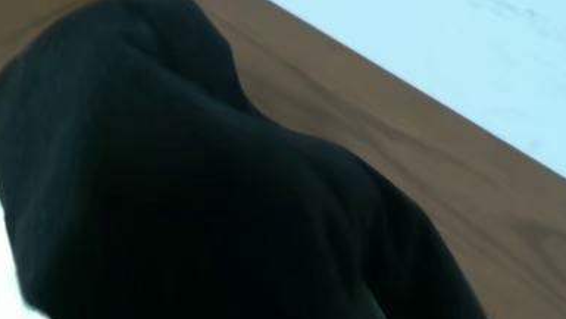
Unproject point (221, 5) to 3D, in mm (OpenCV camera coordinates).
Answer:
(-74, -185, 563)

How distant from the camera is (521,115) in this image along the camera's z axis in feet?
1.638

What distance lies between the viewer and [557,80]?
17.86 inches

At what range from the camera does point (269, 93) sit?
1.633ft

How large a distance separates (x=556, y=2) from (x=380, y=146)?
8.28 inches

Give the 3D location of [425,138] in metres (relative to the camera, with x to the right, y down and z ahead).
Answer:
(0.153, -0.023, 0.507)

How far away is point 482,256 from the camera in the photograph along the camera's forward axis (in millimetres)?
438

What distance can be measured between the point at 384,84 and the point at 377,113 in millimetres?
49

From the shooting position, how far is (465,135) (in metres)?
0.523

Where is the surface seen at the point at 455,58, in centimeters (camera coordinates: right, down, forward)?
(18.5, -10.9, 49.9)

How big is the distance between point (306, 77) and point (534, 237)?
0.283 meters

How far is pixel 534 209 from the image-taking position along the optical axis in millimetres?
484

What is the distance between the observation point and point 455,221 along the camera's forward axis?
455 mm

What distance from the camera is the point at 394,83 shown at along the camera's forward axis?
0.548m

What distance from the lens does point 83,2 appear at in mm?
515

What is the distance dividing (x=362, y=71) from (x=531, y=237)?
0.249 metres

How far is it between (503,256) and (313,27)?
331 mm

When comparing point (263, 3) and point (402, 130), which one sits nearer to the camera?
point (402, 130)

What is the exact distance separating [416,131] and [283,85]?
0.153m
